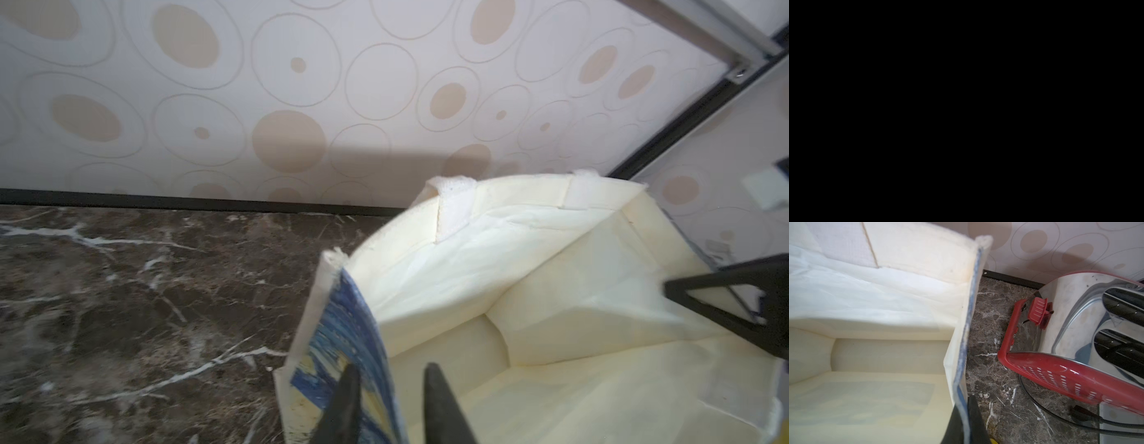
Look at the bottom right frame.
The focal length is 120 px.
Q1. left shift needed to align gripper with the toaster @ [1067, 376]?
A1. no

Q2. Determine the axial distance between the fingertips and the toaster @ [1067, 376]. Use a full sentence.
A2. Only counting the approach direction, the toaster @ [1067, 376] is forward of the fingertip plane by 6.8 centimeters.

